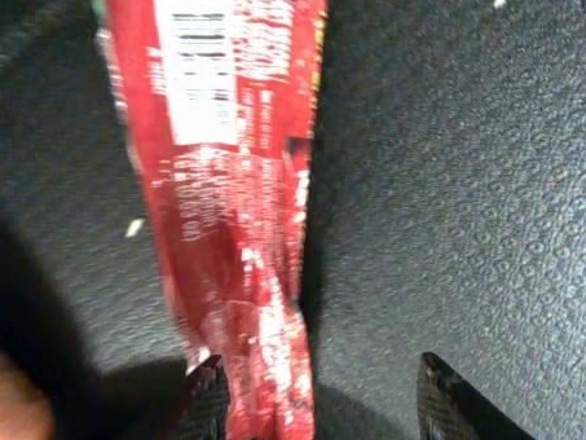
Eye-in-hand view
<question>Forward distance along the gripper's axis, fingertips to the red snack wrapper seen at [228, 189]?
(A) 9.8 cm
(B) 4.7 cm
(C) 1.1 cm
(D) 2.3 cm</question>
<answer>(D)</answer>
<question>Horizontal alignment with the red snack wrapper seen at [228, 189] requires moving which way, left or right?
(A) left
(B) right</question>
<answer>(A)</answer>
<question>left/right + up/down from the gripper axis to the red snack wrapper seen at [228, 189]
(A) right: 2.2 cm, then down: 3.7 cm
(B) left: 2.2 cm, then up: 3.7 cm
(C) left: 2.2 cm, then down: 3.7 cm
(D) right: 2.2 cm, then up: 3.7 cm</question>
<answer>(B)</answer>
